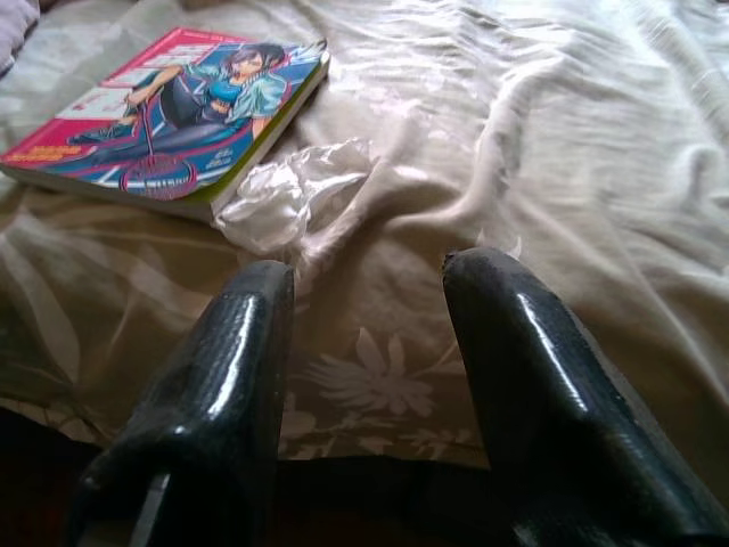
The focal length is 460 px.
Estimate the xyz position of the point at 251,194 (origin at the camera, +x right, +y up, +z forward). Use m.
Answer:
(-0.059, 0.039, 0.246)

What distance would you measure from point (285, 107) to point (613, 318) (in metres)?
0.230

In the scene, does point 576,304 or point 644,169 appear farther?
point 644,169

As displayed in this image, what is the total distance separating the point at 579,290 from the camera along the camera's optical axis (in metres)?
0.235

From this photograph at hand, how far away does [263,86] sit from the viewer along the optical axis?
314 millimetres

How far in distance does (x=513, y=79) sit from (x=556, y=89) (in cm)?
3.4

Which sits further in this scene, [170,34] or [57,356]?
[170,34]

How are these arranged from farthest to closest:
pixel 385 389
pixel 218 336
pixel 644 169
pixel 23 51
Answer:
pixel 23 51 → pixel 644 169 → pixel 385 389 → pixel 218 336

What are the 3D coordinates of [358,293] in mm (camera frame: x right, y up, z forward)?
(-1, -14, 240)

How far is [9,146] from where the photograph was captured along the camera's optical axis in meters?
0.279

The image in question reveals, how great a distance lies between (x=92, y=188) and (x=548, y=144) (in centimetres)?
28.6

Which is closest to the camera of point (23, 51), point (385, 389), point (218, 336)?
point (218, 336)

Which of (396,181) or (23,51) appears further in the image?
(23,51)

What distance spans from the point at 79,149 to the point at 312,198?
14.4 cm

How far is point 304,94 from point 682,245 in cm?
25.8

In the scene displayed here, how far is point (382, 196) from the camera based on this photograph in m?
0.252

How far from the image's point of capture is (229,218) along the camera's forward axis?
237 mm

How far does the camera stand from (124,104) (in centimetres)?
29.9

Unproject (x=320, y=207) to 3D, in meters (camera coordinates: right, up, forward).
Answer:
(-0.022, 0.032, 0.247)

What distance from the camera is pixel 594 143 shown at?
0.315m

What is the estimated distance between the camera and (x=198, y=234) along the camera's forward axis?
243 millimetres

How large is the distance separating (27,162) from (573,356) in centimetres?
30.2

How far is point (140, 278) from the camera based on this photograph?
0.790 feet
